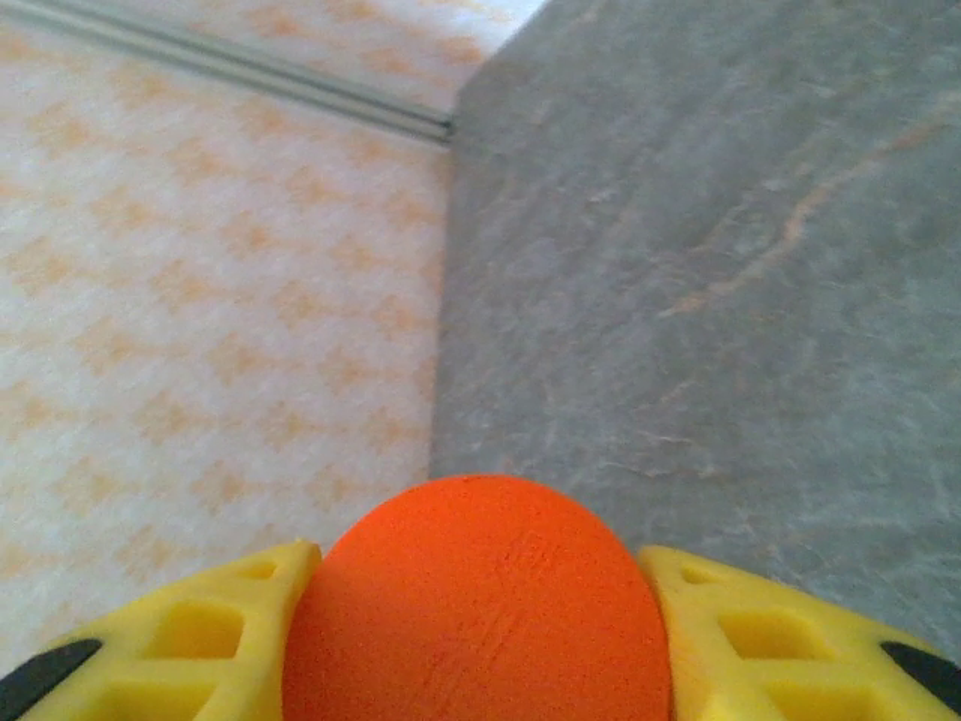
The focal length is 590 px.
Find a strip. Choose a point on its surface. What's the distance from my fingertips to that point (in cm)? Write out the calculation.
Where the fingertips would meet: at (488, 576), depth ≈ 9.3 cm
Strip: at (188, 48), depth ≈ 63.6 cm
Forward = object depth - fingertip depth = 63.6 - 9.3 = 54.3 cm
Right of the fingertips ≈ -32.7 cm
Down from the fingertips ≈ -37.1 cm
Straight-line distance = sqrt(forward^2 + right^2 + down^2) = sqrt(54.3^2 + (-32.7)^2 + (-37.1)^2) = 73.4 cm
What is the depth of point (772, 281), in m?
0.31
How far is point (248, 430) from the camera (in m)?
0.67
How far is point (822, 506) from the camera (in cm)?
27.4
